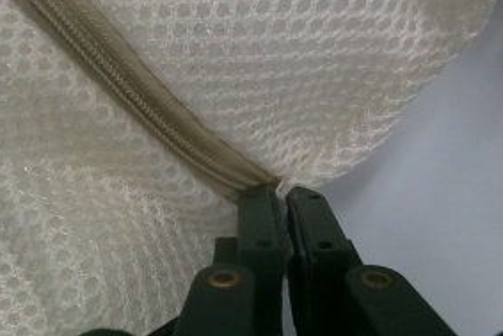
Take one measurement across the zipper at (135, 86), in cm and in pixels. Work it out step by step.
Physical size ~ 1.2 cm
Endpoints: (121, 102), (150, 71)
Apparent size = sqrt((150 - 121)**2 + (102 - 71)**2) = 42 px
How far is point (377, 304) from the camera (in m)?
0.065
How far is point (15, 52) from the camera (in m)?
0.097
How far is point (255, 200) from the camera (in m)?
0.107
